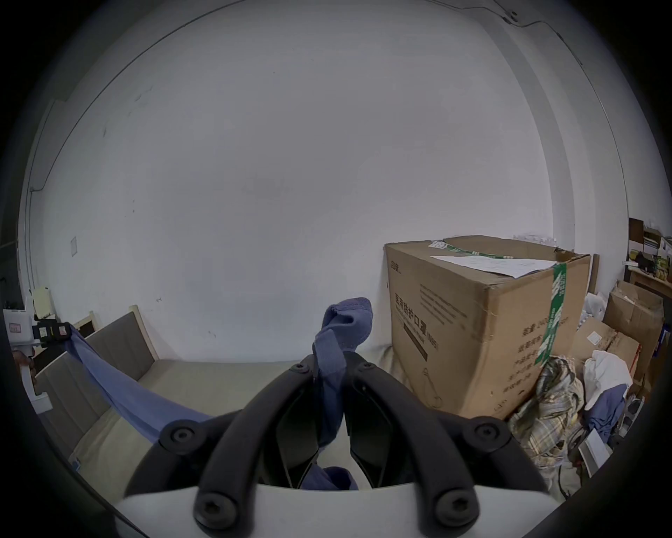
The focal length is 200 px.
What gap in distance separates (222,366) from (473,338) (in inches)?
43.67

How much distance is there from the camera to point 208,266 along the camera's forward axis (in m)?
0.827

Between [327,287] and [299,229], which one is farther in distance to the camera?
[327,287]

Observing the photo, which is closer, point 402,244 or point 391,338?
point 402,244

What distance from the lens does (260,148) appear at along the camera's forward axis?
2.386ft

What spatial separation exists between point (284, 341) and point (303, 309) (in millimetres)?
209

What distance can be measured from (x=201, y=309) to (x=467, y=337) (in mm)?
1111

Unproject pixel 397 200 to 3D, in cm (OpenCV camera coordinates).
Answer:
(26.5, -30.1, 80.2)

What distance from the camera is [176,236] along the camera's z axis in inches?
30.93

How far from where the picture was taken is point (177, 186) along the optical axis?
732mm

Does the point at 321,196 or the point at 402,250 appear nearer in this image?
the point at 402,250

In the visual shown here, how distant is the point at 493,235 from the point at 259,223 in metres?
1.179

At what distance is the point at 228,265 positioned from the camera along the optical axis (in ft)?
2.728

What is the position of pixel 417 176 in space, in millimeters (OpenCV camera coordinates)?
(360, -418, 779)

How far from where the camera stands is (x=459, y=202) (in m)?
0.808

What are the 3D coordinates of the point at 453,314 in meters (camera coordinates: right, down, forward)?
(0.246, 0.094, 0.365)

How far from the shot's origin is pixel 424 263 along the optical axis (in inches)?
19.27

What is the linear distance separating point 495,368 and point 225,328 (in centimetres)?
109.1

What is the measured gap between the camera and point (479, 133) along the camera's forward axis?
28.46 inches

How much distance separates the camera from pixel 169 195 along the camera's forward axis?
2.421 ft

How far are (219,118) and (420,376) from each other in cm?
138.9
